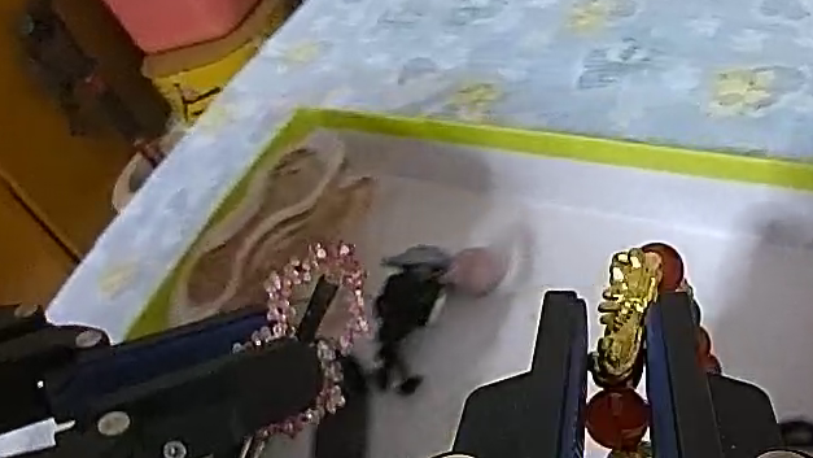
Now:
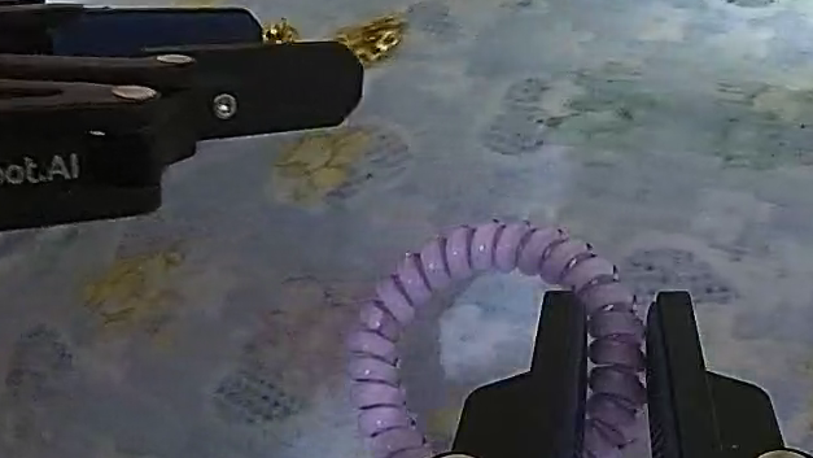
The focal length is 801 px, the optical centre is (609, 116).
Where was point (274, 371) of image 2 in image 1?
out of view
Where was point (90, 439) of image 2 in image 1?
out of view
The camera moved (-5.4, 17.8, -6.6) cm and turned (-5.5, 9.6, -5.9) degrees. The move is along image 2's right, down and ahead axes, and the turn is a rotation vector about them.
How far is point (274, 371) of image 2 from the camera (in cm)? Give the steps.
Same point in image 1: out of view, so can't triangulate
Estimated depth ≈ 14.5 cm
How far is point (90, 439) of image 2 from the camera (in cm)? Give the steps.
Same point in image 1: out of view, so can't triangulate
Estimated depth ≈ 13.5 cm
